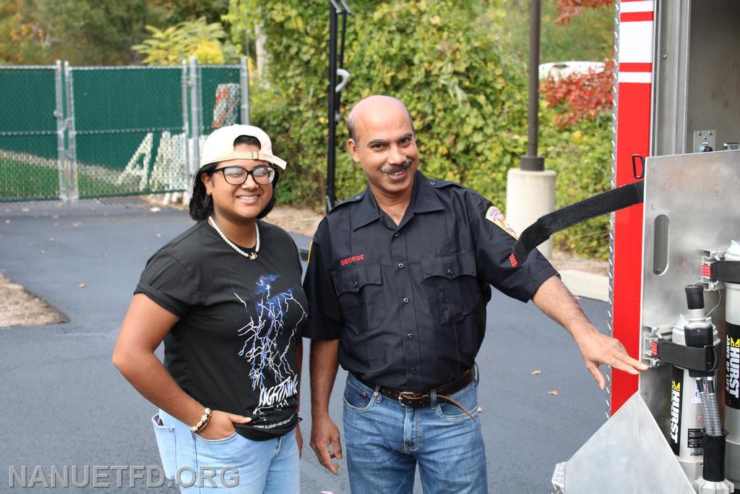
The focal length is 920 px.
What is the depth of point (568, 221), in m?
2.469
